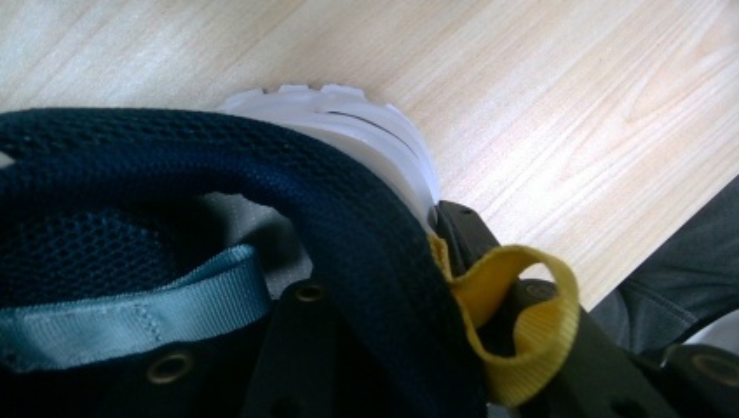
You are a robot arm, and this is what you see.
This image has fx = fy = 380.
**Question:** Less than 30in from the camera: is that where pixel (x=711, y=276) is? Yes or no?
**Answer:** yes

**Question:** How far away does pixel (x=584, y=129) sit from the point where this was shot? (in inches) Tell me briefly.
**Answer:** The estimated depth of pixel (x=584, y=129) from the camera is 6in.

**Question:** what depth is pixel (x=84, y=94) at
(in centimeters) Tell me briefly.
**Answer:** The range from the camera to pixel (x=84, y=94) is 11cm.

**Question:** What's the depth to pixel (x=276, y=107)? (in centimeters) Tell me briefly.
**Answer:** The camera sees pixel (x=276, y=107) at a depth of 11cm.

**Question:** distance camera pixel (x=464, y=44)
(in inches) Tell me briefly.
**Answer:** Seen from the camera, pixel (x=464, y=44) lies at a depth of 6in.

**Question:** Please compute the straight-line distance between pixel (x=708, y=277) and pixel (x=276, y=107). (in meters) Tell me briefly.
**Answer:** In the real scene, pixel (x=708, y=277) and pixel (x=276, y=107) are separated by 0.42m, point to point.

